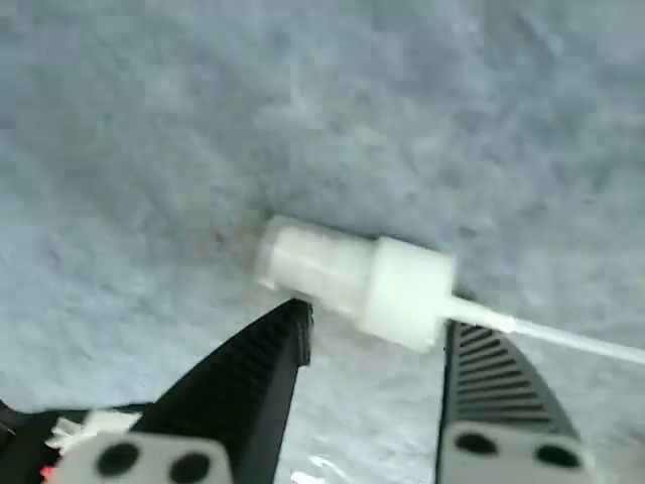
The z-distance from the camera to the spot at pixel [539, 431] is 79 millimeters.
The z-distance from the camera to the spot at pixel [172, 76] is 88 millimeters.
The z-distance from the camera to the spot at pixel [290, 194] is 102 millimeters.
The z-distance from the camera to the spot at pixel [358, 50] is 75 millimeters.
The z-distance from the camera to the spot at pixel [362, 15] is 71 millimeters.
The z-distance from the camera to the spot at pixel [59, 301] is 167 millimeters.
